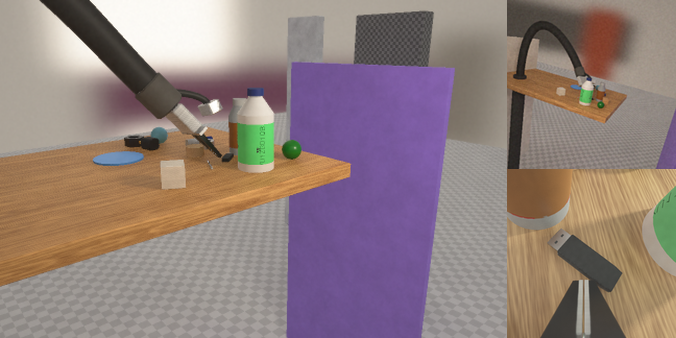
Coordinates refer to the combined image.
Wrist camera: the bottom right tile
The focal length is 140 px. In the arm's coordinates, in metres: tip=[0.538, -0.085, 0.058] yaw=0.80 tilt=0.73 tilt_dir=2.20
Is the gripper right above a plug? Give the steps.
Plug: pixel (585, 260)
Where the gripper would land if lowered straight down: (581, 284)
Gap right in the image ≈ 0.001 m
Gap up in the image ≈ 0.015 m
Image right, in the arm's axes = (cos(yaw), sin(yaw)) = (cos(0.80), sin(0.80)) = (0.697, 0.717)
Image up, in the arm's axes = (-sin(yaw), cos(yaw)) = (-0.717, 0.697)
Move = gap right × image right + gap up × image up = 0.001 × (0.697, 0.717) + 0.015 × (-0.717, 0.697) = (-0.010, 0.011) m
New position = tip + move = (0.538, -0.085) + (-0.010, 0.011) = (0.528, -0.074) m
Length of the move = √((-0.010)² + 0.011²) = 0.015 m
Lined up (within 0.02 m)? 0.015 < 0.02, so yes
